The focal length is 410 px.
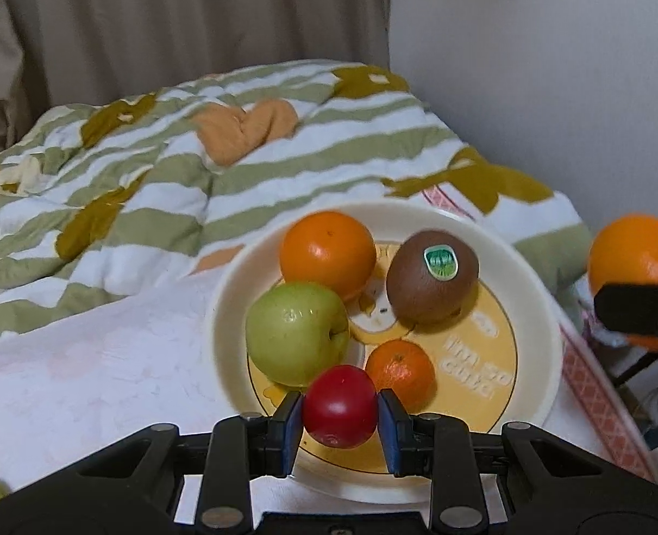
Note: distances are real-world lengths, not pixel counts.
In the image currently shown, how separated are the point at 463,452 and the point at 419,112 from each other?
81.4cm

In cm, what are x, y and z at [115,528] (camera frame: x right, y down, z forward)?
(-3.6, 4.2, 5.0)

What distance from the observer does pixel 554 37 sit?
0.585 metres

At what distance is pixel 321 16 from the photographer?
1.177m

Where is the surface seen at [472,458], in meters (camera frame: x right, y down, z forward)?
(0.032, 0.042, 0.078)

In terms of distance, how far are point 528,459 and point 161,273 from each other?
53.4 cm

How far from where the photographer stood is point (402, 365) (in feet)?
0.641

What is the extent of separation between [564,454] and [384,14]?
1.325 metres

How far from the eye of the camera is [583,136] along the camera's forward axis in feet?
2.026

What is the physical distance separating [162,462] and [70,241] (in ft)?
2.152

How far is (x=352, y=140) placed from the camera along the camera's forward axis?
743 mm

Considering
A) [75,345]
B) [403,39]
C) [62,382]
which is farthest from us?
[403,39]

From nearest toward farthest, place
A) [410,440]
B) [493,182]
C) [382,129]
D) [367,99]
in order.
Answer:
[410,440], [493,182], [382,129], [367,99]

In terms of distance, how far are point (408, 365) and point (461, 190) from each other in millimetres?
349

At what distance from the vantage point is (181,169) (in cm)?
65.4

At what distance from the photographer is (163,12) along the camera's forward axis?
0.988m

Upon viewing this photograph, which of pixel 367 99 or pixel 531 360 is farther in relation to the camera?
pixel 367 99

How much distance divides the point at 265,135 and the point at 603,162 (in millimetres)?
644

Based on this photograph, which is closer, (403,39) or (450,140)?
(450,140)

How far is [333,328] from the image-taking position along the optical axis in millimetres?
200

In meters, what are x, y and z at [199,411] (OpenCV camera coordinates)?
(-0.076, 0.082, 0.216)

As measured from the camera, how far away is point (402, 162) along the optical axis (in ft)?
2.274
